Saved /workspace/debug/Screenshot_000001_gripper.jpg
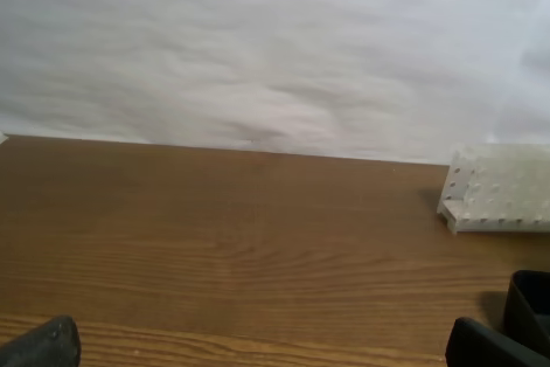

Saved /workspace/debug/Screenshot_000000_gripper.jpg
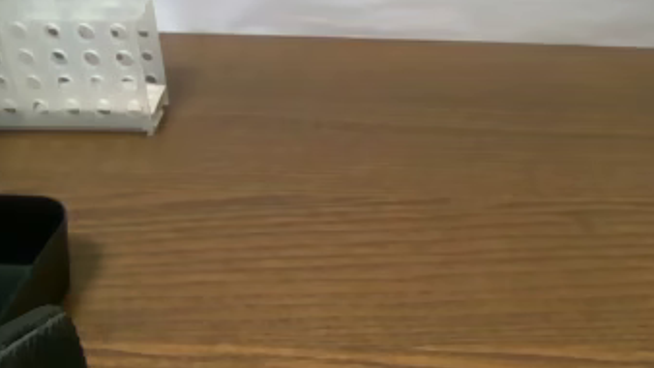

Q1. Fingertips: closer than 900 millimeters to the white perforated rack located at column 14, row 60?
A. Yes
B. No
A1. A. Yes

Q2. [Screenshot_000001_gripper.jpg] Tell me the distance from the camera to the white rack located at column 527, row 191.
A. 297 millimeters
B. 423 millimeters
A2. B. 423 millimeters

